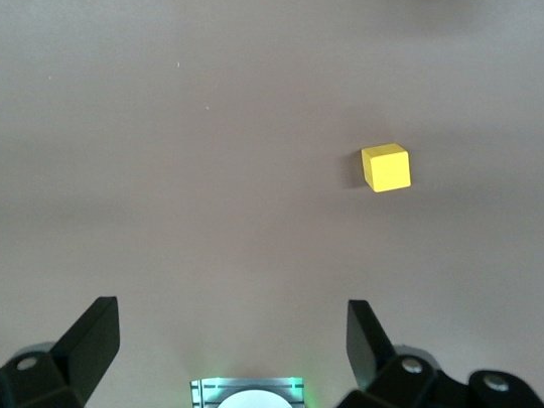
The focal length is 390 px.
the block @ <386, 168> relative to gripper:
right: 0.18 meters / up: 0.02 meters / forward: 0.35 meters
